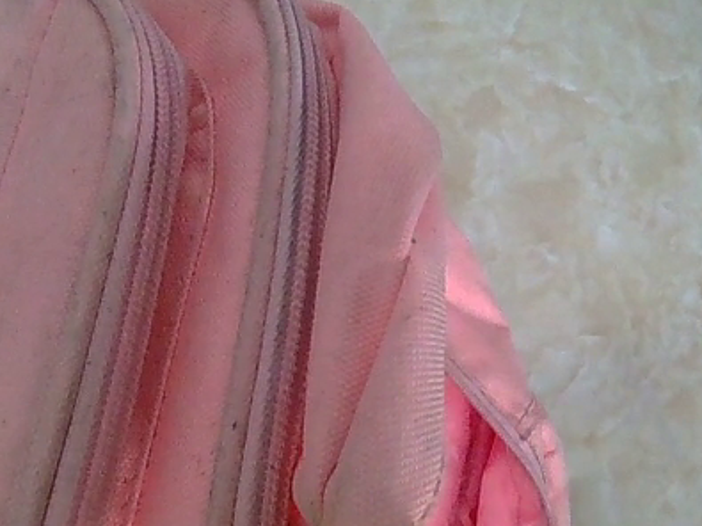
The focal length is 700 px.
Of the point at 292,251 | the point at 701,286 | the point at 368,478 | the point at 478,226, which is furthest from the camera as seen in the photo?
the point at 701,286

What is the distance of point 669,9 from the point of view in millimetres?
541

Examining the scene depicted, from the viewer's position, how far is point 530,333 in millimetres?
450

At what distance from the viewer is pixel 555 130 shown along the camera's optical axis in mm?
484

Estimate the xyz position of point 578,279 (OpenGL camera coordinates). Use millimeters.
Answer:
(152, -12, -470)

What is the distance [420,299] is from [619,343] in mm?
421

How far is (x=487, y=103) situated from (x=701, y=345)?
0.231 meters

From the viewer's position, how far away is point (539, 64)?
48.9cm

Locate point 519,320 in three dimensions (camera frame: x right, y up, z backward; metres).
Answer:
(0.108, -0.037, -0.449)

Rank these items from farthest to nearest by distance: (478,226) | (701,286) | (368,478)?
(701,286), (478,226), (368,478)

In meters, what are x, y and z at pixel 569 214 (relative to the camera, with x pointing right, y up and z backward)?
(0.147, 0.032, -0.476)

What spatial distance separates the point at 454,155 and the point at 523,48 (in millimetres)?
98

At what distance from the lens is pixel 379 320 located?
0.092 meters

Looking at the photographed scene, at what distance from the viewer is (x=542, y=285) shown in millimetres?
460

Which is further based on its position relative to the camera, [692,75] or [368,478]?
[692,75]

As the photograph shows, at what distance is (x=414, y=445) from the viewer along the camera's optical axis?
0.080 m

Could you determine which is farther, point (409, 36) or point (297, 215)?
point (409, 36)

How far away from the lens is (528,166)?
0.472 metres

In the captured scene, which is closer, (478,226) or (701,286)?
(478,226)

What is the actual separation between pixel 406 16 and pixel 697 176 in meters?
0.248

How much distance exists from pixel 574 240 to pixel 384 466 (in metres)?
0.423

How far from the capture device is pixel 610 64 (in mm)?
512
